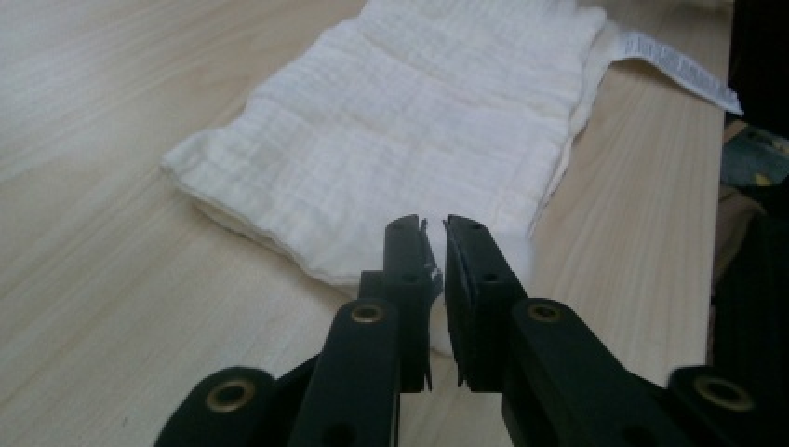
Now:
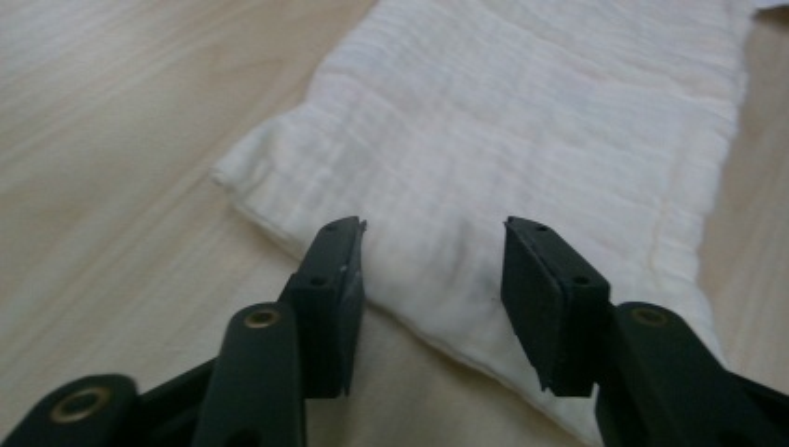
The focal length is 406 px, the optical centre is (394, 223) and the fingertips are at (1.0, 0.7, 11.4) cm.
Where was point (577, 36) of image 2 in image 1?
[459, 75]
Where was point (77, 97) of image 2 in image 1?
[95, 104]
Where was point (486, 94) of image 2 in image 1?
[378, 111]
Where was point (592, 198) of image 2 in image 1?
[455, 185]
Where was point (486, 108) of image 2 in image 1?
[377, 121]
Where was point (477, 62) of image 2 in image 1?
[375, 92]
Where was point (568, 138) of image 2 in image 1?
[440, 146]
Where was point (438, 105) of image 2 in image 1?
[338, 118]
